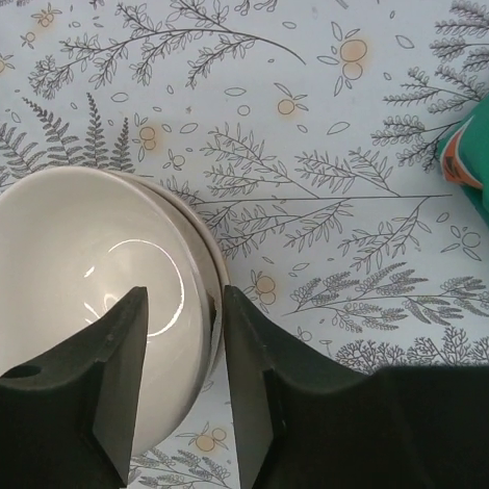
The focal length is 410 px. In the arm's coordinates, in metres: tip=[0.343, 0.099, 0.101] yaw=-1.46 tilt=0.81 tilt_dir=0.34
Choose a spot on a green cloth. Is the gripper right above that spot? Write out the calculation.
Green cloth: at (481, 150)
Spot straight below the gripper: (221, 264)
Offset right in the picture ≈ 0.107 m
Offset up in the picture ≈ 0.055 m
Picture right, in the arm's axes = (cos(yaw), sin(yaw)) = (cos(-1.46), sin(-1.46)) = (0.111, -0.994)
Picture up, in the arm's axes = (-sin(yaw), cos(yaw)) = (0.994, 0.111)
Move = offset right × picture right + offset up × picture up = 0.107 × (0.111, -0.994) + 0.055 × (0.994, 0.111) = (0.067, -0.100) m
New position = tip + move = (0.343, 0.099) + (0.067, -0.100) = (0.410, -0.001) m
Distance to move = √(0.067² + (-0.100)²) = 0.120 m
Lined up (within 0.02 m)? 0.120 ≥ 0.02, so no
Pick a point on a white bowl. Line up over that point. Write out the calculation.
White bowl: at (74, 236)
Spot straight below the gripper: (221, 264)
Offset right in the picture ≈ -0.064 m
Offset up in the picture ≈ 0.018 m
Picture right, in the arm's axes = (cos(yaw), sin(yaw)) = (cos(-1.46), sin(-1.46)) = (0.111, -0.994)
Picture up, in the arm's axes = (-sin(yaw), cos(yaw)) = (0.994, 0.111)
Move = offset right × picture right + offset up × picture up = -0.064 × (0.111, -0.994) + 0.018 × (0.994, 0.111) = (0.011, 0.066) m
New position = tip + move = (0.343, 0.099) + (0.011, 0.066) = (0.354, 0.165) m
Distance to move = √(0.011² + 0.066²) = 0.067 m
Lined up before the move (within 0.02 m)? 0.067 ≥ 0.02, so no
